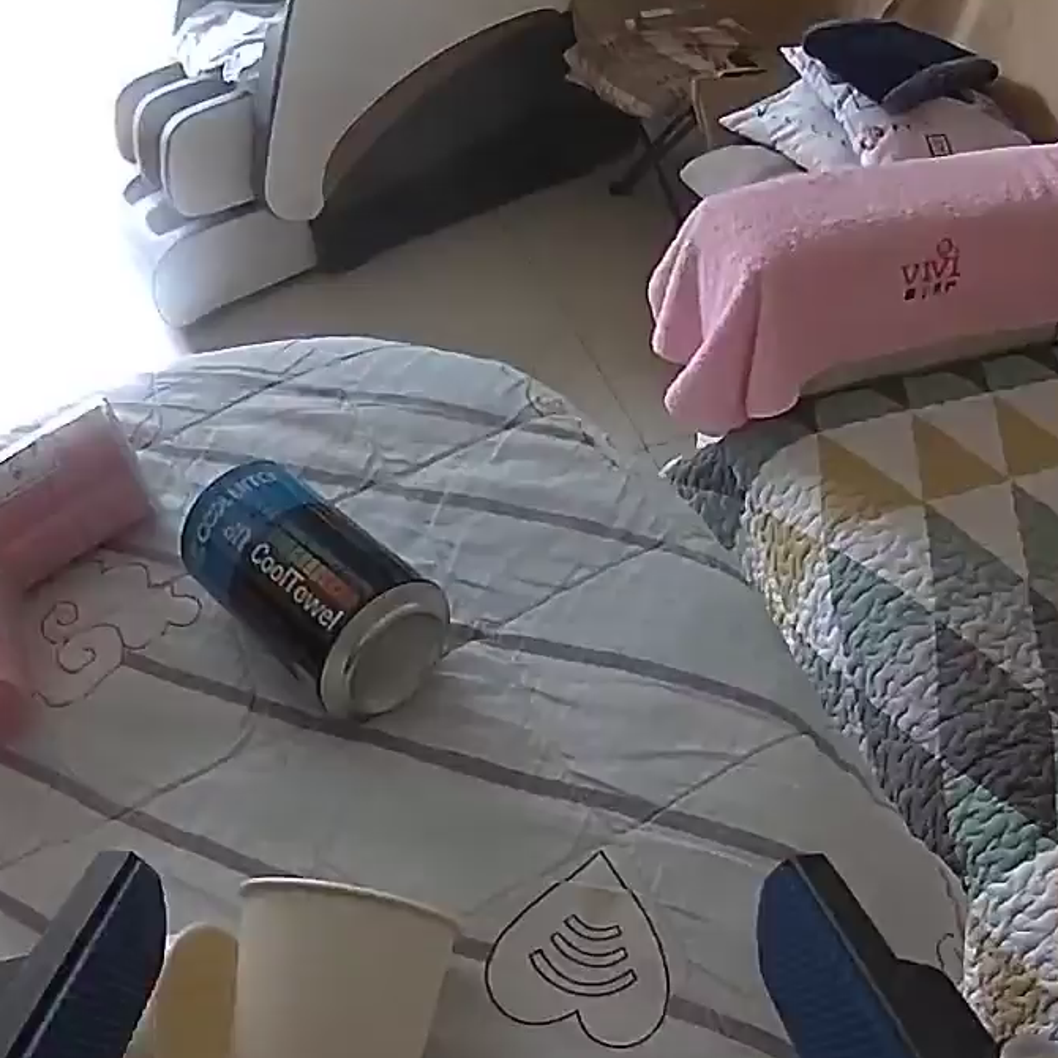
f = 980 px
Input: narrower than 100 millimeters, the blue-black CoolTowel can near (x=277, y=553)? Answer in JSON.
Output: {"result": true}
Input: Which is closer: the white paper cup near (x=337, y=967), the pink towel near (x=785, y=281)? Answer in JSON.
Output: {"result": "white paper cup"}
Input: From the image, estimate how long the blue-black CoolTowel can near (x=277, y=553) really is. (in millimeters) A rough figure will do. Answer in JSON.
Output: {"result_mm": 123}
